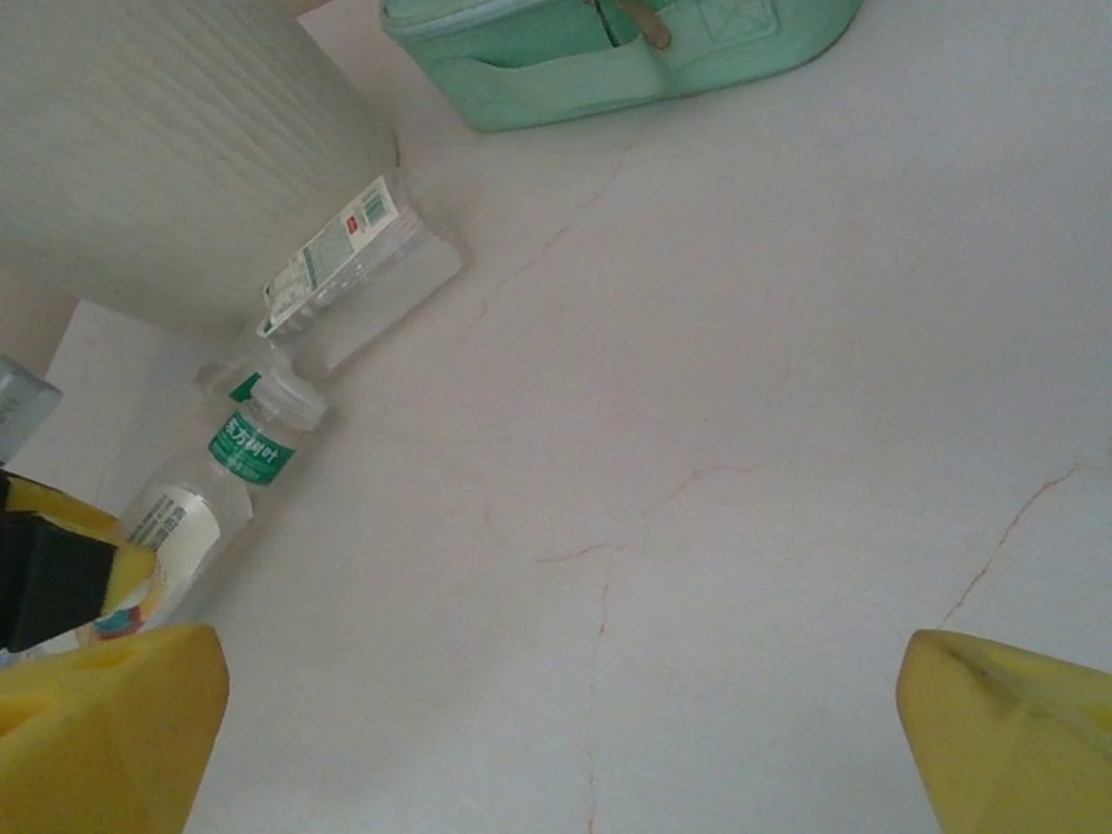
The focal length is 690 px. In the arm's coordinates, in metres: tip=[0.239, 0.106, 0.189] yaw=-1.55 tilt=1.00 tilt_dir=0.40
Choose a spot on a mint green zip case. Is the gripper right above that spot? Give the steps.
Mint green zip case: at (515, 61)
Spot straight below the gripper: (812, 702)
Gap right in the picture ≈ -0.097 m
Gap up in the picture ≈ 0.313 m
Picture right, in the arm's axes = (cos(yaw), sin(yaw)) = (cos(-1.55), sin(-1.55)) = (0.021, -1.000)
Picture up, in the arm's axes = (-sin(yaw), cos(yaw)) = (1.000, 0.021)
Move = gap right × picture right + gap up × picture up = -0.097 × (0.021, -1.000) + 0.313 × (1.000, 0.021) = (0.311, 0.104) m
Goal = tip + move = (0.239, 0.106) + (0.311, 0.104) = (0.550, 0.210) m
Length of the move = √(0.311² + 0.104²) = 0.328 m
Lined up (within 0.02 m)? 0.328 ≥ 0.02, so no
